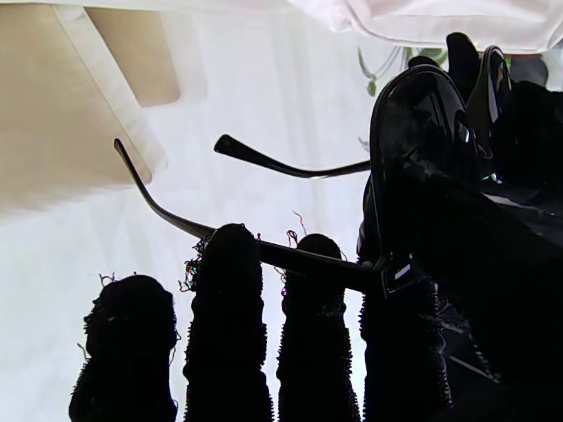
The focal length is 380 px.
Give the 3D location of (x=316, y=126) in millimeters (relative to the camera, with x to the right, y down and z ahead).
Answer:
(71, -169, 751)

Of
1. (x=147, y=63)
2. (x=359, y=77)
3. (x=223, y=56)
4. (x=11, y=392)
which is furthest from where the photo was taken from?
(x=359, y=77)

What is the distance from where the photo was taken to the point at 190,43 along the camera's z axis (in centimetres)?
53.8

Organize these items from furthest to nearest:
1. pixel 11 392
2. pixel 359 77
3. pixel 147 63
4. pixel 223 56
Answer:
pixel 359 77 > pixel 223 56 > pixel 147 63 > pixel 11 392

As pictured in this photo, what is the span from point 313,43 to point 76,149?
0.487 m

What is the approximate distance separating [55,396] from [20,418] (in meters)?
0.036

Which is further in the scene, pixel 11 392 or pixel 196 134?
pixel 196 134

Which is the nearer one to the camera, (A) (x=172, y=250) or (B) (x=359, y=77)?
(A) (x=172, y=250)

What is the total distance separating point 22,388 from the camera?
430 mm

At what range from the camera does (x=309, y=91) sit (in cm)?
72.7

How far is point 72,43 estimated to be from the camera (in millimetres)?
434

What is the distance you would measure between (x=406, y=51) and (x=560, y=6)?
1.921ft

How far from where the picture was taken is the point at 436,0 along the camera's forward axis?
430 millimetres

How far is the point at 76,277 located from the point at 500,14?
59.7cm

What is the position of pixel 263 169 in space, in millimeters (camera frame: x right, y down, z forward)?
(-30, -72, 654)

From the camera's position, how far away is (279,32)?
65.3 centimetres

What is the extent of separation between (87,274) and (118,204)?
0.299 feet

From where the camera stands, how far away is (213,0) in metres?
0.548

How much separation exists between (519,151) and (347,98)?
667 mm

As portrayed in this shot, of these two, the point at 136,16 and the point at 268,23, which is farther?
the point at 268,23

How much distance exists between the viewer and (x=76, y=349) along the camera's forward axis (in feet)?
1.539

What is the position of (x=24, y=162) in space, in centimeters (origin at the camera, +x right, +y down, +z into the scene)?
(-26.7, -5.1, 40.8)

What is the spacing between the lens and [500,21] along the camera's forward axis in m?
0.449
